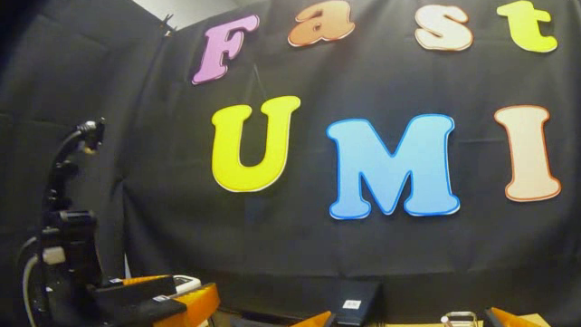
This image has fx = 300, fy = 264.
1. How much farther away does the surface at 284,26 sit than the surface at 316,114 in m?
0.137
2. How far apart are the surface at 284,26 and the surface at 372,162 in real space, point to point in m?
0.639
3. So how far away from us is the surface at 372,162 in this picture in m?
0.695
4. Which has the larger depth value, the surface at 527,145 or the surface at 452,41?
surface at 452,41
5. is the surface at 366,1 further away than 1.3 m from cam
No.
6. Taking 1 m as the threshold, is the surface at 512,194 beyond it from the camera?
No.
